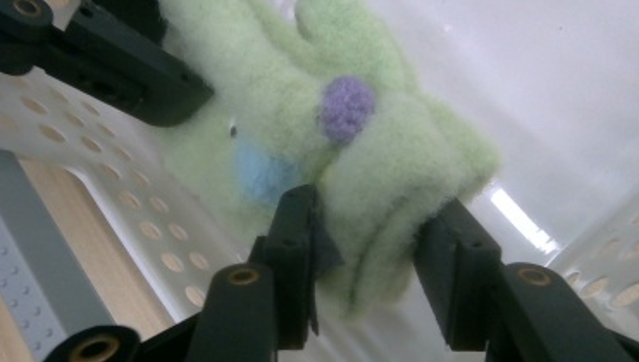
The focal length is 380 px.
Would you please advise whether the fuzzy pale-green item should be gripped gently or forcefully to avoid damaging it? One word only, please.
Gently
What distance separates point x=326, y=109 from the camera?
3.3 inches.
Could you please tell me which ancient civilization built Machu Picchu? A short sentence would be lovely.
Machu Picchu was built by the Inca.
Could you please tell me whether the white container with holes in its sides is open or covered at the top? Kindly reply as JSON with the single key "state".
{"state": "open"}
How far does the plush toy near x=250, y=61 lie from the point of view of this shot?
3.6 inches.
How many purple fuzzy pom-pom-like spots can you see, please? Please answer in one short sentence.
There is one purple fuzzy spot.
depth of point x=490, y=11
6.3 inches.
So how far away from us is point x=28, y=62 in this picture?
3.8 inches.
